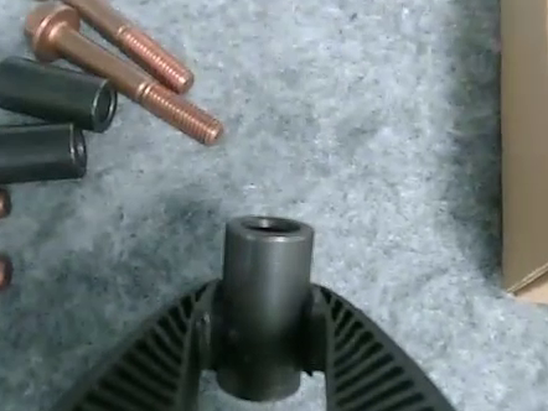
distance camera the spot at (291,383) 12.2 centimeters
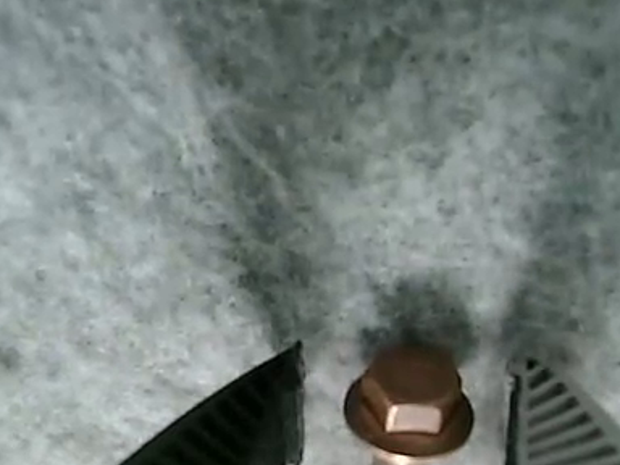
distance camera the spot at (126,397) 14.4 centimeters
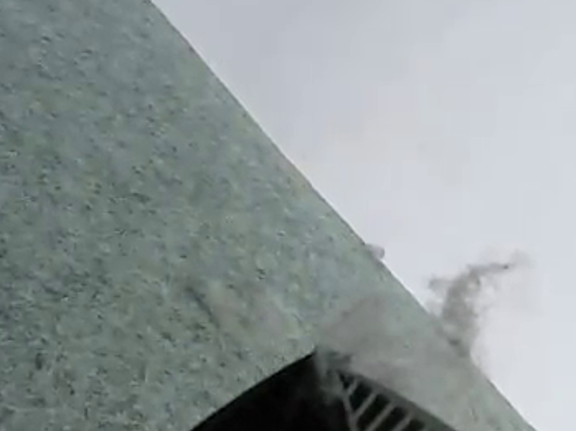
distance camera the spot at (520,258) 43.9 centimeters
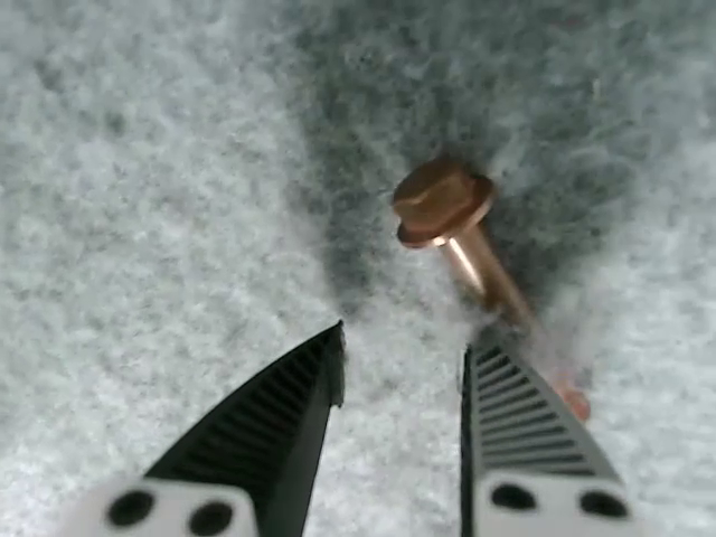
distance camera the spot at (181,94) 12.1 centimeters
